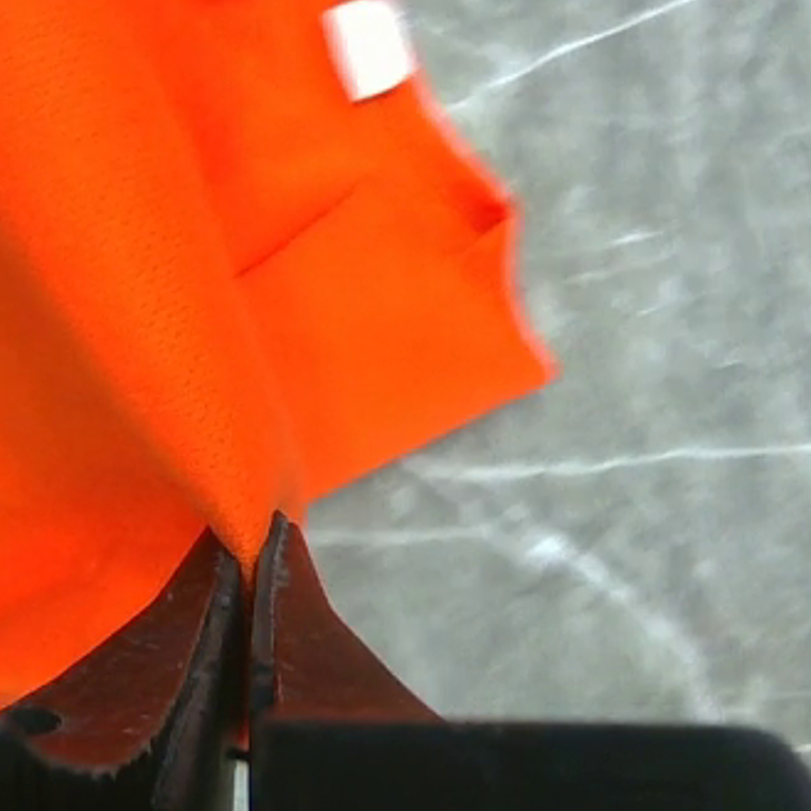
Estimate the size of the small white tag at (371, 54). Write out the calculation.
Actual size ≈ 2.6 cm
Edge pixels: (356, 2), (383, 91)
Size in the image = √((383 − 356)² + (91 − 2)²) = 93 px
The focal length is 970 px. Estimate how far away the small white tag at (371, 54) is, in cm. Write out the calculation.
Distance = focal length × actual size / size in the image = 970 × 2.6 / 93 = 27.1 cm
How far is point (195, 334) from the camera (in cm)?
14.7
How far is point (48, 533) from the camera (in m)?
0.24
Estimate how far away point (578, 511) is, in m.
0.33
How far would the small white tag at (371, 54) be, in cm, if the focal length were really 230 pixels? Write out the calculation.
Distance = focal length × actual size / size in the image = 230 × 2.6 / 93 = 6.4 cm
